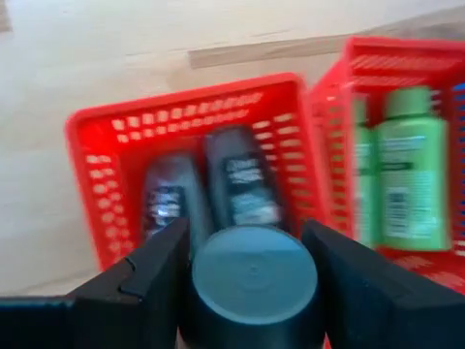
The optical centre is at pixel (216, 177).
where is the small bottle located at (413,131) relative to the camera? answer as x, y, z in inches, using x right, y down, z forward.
[5.1, -1.2, 8.1]
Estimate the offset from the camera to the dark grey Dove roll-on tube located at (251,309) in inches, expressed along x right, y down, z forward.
[0.3, 1.2, 2.8]
